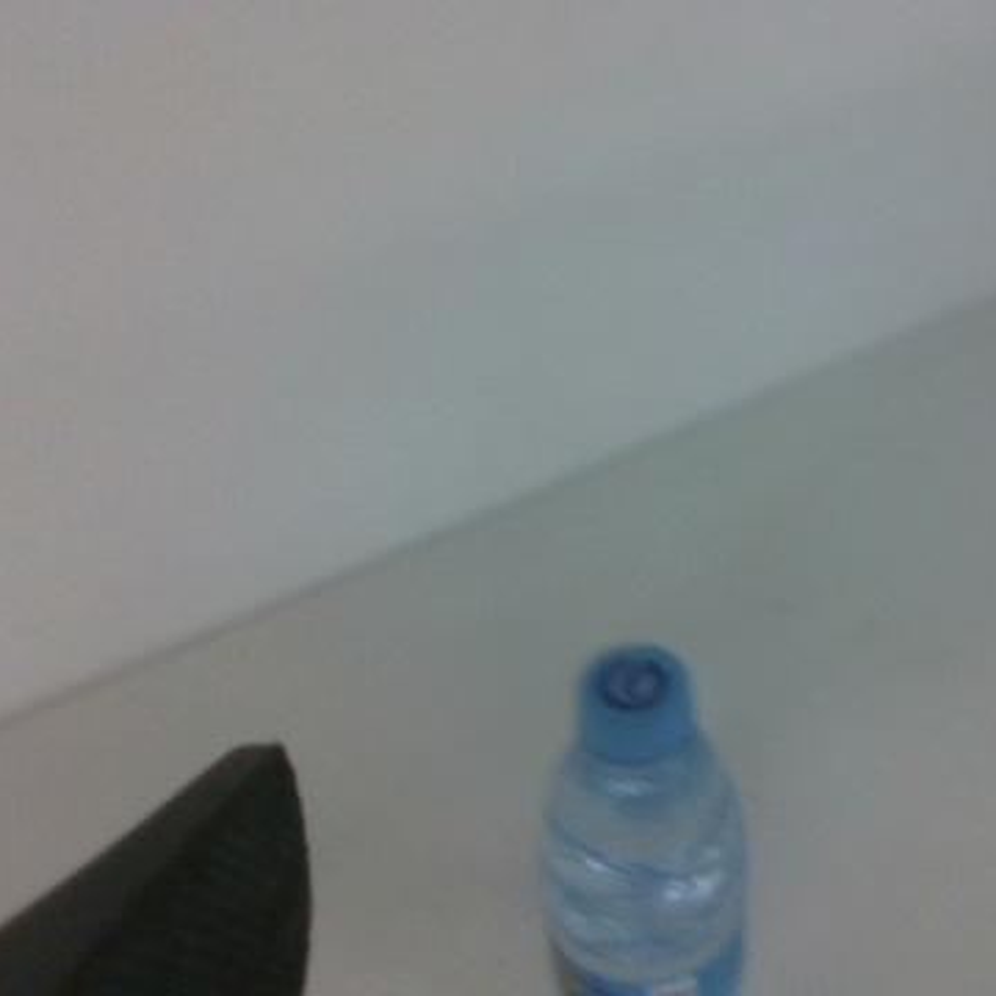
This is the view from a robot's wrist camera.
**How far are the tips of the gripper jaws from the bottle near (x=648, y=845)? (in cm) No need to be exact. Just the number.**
23

